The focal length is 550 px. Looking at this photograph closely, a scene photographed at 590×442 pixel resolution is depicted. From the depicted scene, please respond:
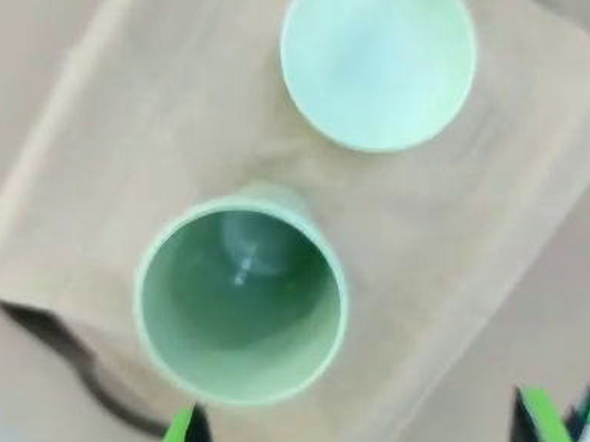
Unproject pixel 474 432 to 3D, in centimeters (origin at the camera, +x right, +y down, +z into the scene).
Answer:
(14.4, 17.1, 41.0)

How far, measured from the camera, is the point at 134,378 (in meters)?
0.391

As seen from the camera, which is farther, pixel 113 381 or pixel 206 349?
pixel 113 381

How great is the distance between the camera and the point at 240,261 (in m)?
0.379

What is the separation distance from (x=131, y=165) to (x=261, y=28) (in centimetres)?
12.7

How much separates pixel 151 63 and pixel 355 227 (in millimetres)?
177

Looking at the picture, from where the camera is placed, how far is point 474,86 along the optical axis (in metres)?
0.353

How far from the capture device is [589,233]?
37.9 cm

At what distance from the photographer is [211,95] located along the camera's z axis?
0.359 metres

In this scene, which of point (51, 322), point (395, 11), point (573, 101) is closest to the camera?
point (395, 11)

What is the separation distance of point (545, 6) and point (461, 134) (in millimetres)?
118

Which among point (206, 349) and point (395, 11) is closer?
point (206, 349)

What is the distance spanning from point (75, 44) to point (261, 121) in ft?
0.479

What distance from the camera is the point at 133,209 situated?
374 millimetres

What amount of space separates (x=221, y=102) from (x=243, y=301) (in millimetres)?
131

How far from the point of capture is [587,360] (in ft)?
1.304

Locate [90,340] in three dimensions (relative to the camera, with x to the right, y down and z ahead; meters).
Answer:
(-0.150, 0.087, 0.382)

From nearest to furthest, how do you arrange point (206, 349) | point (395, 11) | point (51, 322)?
1. point (206, 349)
2. point (395, 11)
3. point (51, 322)

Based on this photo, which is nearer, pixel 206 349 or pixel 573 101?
pixel 206 349

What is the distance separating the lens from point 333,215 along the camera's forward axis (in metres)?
0.373

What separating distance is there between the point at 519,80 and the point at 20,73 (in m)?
0.353

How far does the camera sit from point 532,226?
0.379m

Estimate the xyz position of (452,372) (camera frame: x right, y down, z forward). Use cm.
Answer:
(11.9, 11.6, 40.0)
